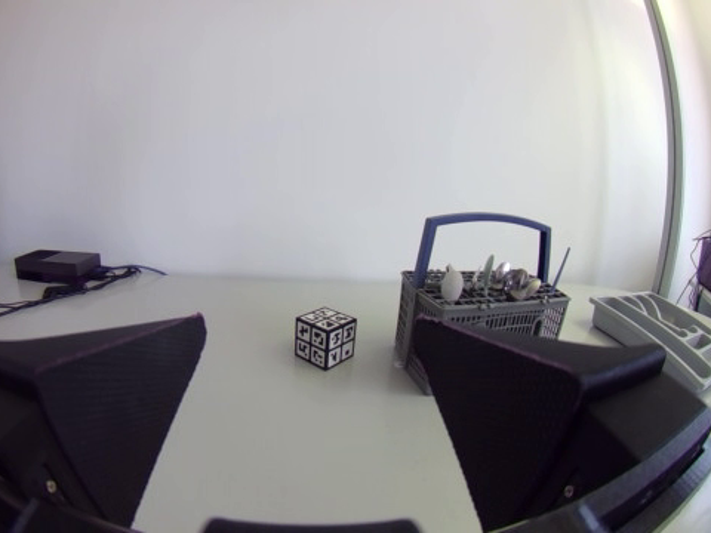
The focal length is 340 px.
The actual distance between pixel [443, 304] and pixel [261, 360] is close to 25 centimetres.
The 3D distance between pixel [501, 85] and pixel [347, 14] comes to 45 centimetres.
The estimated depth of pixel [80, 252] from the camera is 65 centimetres.
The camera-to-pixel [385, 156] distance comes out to 77 centimetres.
